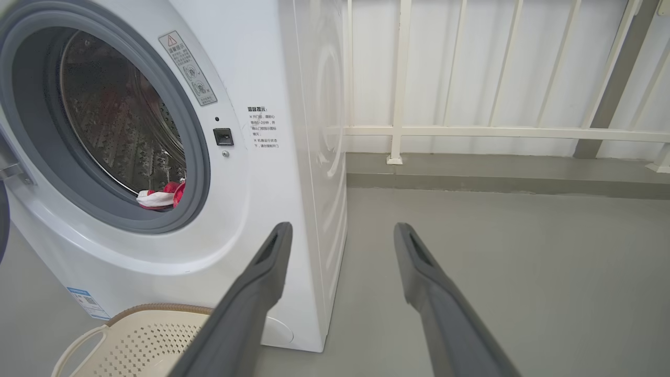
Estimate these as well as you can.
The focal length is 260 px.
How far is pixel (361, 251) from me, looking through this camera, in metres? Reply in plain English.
The camera sees pixel (361, 251) at a depth of 0.849 m.

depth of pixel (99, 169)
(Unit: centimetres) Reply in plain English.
The distance from the camera to pixel (99, 169) is 49.7 cm.

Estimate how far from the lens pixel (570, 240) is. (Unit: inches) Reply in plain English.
In this image, the depth of pixel (570, 240) is roughly 32.7 in.

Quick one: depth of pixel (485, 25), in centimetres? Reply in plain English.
The distance between the lens and pixel (485, 25) is 103.9 cm.

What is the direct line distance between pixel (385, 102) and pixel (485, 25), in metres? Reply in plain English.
Straight-line distance, pixel (385, 102) to pixel (485, 25): 0.500 m.

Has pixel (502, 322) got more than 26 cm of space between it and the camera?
Yes.

